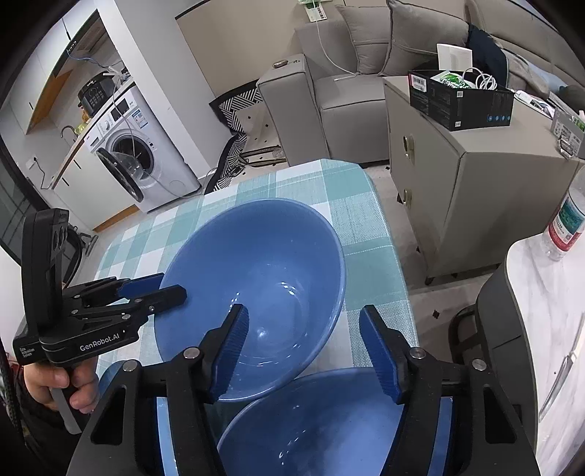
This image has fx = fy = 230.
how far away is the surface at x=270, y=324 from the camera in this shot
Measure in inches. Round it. 8 in.
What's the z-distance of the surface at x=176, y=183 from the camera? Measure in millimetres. 1236 mm.
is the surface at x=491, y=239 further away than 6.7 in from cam Yep.
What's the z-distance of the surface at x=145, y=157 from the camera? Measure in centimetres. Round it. 103 cm.
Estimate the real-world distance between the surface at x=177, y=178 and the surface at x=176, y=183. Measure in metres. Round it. 0.05 m.
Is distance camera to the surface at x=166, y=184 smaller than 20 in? Nope.
